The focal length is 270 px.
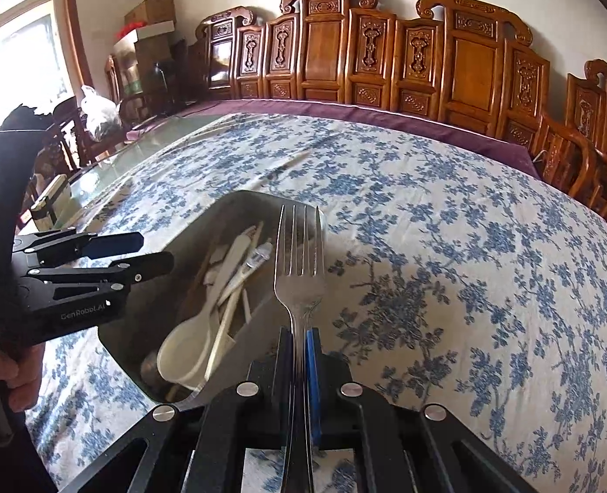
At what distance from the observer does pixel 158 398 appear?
164 mm

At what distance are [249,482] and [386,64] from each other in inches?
53.02

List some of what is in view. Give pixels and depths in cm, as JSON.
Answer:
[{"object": "fork", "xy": [300, 289], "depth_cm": 14.1}]

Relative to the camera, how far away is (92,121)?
4.117ft

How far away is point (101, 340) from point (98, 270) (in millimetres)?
79

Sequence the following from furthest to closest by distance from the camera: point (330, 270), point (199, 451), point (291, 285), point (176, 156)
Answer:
point (176, 156) → point (330, 270) → point (291, 285) → point (199, 451)

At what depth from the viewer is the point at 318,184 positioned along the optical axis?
380 mm

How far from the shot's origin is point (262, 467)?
0.448 feet

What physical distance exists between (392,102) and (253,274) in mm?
1142

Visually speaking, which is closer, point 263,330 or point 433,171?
point 263,330

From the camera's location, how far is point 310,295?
13.9 centimetres

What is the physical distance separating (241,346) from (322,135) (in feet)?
1.563

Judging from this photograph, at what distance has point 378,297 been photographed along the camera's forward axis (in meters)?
0.236

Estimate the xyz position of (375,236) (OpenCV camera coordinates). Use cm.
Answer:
(8.0, -1.1, 29.5)

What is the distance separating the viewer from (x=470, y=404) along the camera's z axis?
0.153 metres

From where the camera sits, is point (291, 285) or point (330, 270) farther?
point (330, 270)

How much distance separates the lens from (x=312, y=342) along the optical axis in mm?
108

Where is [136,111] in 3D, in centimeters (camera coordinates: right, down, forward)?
(-105.1, -89.6, 132.7)
